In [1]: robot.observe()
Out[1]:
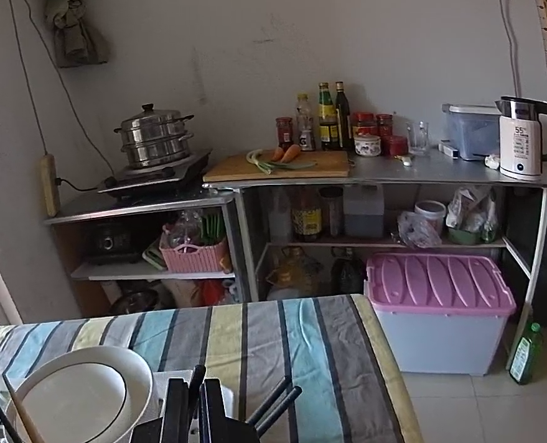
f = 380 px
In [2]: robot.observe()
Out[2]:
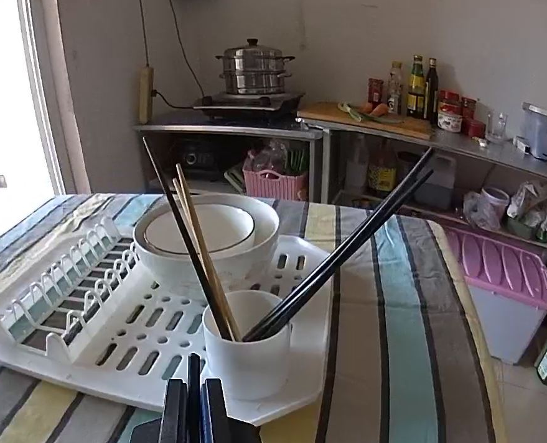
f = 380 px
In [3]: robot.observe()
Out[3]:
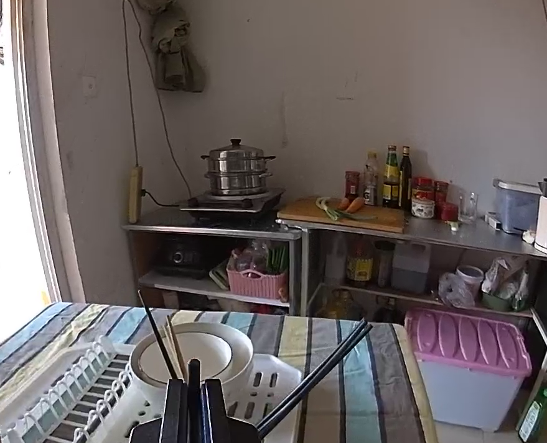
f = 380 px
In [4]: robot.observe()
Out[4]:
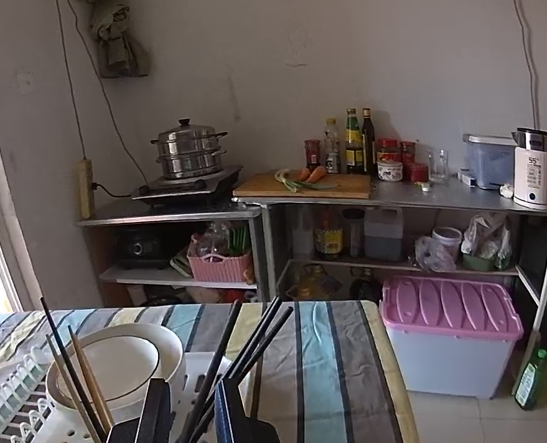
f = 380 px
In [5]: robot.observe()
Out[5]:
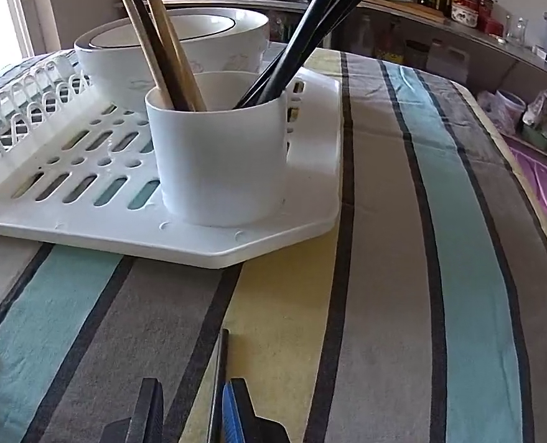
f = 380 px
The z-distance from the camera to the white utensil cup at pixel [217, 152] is 0.16 m.
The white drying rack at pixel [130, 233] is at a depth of 0.18 m.
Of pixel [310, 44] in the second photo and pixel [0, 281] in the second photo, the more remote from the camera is pixel [310, 44] in the second photo.
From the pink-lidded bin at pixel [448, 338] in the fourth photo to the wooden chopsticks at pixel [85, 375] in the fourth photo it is 1.16 m.
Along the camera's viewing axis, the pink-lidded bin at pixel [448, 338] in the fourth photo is 1.13 m out.
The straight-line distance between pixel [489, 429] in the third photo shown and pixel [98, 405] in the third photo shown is 1.45 m.
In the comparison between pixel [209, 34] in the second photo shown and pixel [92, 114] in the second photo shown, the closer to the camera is pixel [92, 114] in the second photo shown.
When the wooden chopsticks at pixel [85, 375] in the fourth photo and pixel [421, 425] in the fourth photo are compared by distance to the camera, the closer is the wooden chopsticks at pixel [85, 375] in the fourth photo.
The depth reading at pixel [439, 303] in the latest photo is 0.18 m.
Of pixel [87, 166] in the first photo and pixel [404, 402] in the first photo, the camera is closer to pixel [404, 402] in the first photo.
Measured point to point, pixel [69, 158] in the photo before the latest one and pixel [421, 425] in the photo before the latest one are 1.62 m apart.
